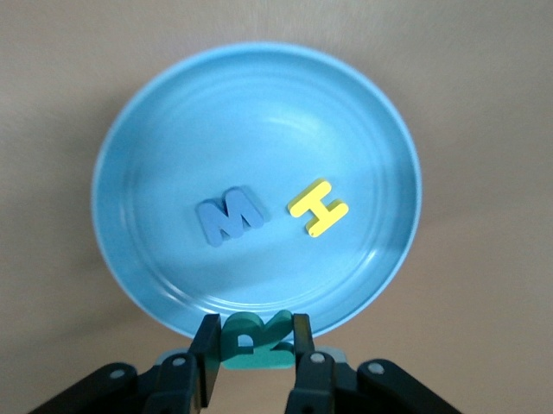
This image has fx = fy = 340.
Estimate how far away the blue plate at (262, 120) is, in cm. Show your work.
Physical size ≈ 19.2 cm
Opposite edges: (92, 191), (420, 187)
Size in the image = √((420 − 92)² + (191 − 187)²) = 328 px
Depth = focal length × physical size / size in the image = 340 × 19.2 / 328 = 19.9 cm
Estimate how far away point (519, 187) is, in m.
0.245
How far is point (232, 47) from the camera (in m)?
0.166
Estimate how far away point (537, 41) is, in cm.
20.7
